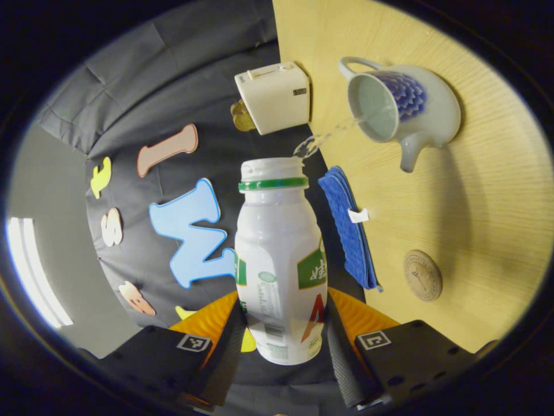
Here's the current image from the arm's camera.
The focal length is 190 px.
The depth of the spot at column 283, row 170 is 0.09 meters.
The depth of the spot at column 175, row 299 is 0.60 meters.
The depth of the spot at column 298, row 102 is 0.38 meters.
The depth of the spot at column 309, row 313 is 0.10 meters.
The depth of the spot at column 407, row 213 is 0.21 meters.
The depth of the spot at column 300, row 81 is 0.31 meters.
